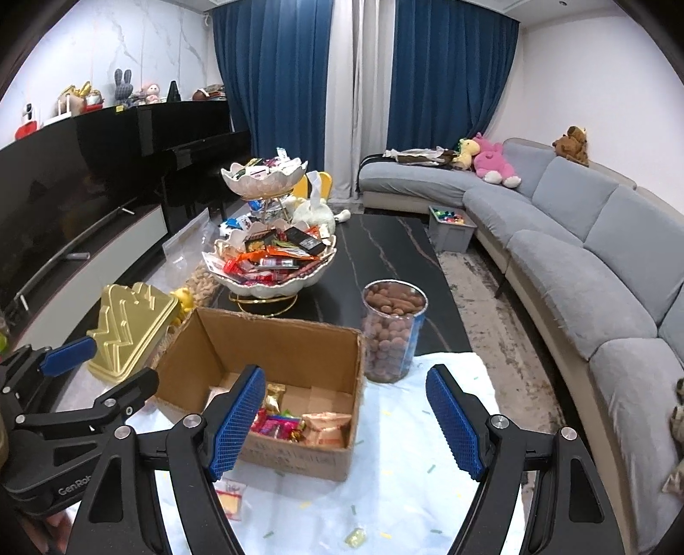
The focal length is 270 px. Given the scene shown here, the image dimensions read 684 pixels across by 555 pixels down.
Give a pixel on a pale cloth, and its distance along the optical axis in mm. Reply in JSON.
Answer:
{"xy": [411, 485], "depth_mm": 264}

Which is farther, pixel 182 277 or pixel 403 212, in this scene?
pixel 403 212

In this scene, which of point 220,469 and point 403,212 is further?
point 403,212

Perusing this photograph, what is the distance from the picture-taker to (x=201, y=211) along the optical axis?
1993 mm

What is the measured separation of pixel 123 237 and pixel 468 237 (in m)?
2.07

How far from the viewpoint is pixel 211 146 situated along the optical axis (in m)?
1.69

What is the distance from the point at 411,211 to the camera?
1823 mm

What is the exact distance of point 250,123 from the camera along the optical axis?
220.2 centimetres

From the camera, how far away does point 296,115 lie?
2124 millimetres

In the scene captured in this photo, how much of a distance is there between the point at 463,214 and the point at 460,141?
39.07 inches

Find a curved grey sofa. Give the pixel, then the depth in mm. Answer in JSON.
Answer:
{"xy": [570, 239], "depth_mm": 1058}

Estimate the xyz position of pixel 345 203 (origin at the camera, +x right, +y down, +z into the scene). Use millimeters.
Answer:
(27, -688, 2419)

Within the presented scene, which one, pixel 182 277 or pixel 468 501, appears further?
pixel 182 277

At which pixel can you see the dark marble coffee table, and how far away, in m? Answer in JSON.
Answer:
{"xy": [385, 261], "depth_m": 0.744}

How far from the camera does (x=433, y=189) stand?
1.71m

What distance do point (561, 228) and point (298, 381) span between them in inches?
65.89

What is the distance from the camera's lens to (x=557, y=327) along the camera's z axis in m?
0.73

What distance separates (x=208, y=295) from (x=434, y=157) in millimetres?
1999

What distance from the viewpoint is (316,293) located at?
0.62 meters

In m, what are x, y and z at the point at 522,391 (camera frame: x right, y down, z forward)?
(0.695, 0.427, 0.778)
